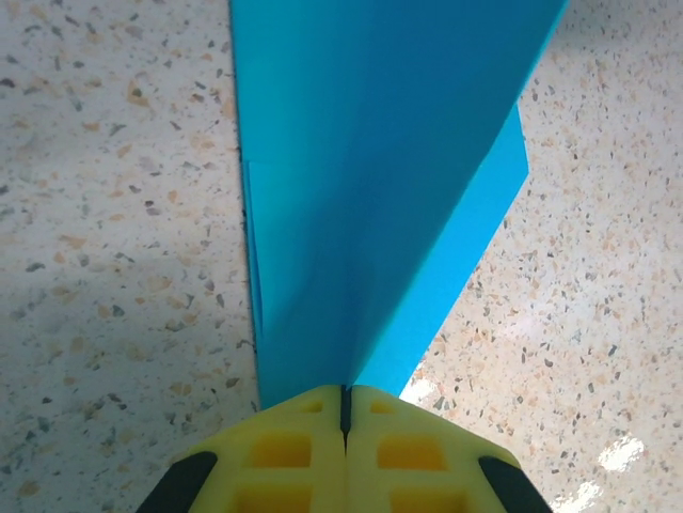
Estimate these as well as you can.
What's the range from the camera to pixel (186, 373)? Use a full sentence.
The estimated depth of pixel (186, 373) from the camera is 3.6 inches.
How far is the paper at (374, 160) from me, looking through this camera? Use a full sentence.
From the lens, the paper at (374, 160) is about 4.5 inches away.
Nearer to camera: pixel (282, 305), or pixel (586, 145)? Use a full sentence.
Of pixel (586, 145) and pixel (282, 305), the one nearer the lens is pixel (282, 305).
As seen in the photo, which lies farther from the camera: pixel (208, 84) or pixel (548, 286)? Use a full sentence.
Of pixel (208, 84) and pixel (548, 286), the more distant from the viewpoint is pixel (548, 286).
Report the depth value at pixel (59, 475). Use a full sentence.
Measured from the camera, pixel (59, 475) is 3.1 inches away.
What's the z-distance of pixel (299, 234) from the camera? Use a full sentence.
Measured from the camera, pixel (299, 234) is 4.1 inches away.
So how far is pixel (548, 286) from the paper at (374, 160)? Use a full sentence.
The paper at (374, 160) lies at a distance from pixel (548, 286) of about 3.0 inches.
